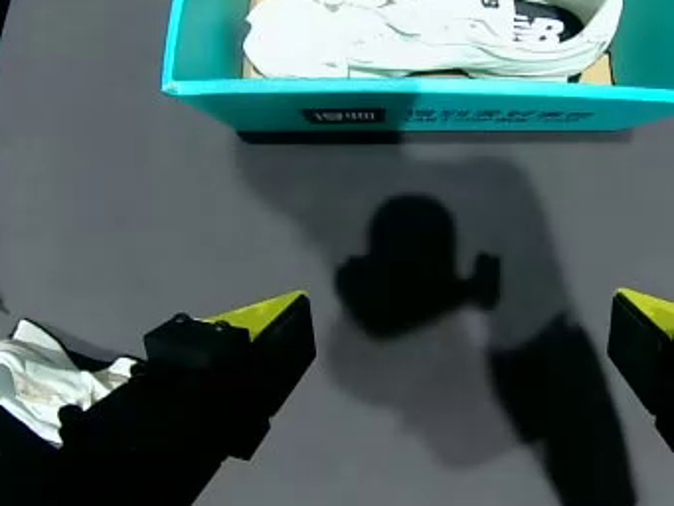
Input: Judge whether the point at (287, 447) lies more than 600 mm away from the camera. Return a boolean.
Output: false
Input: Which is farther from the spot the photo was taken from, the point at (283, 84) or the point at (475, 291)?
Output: the point at (475, 291)
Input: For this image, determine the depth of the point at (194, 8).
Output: 232 mm
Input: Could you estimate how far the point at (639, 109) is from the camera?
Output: 219 mm
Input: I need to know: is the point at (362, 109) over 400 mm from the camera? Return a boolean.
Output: false
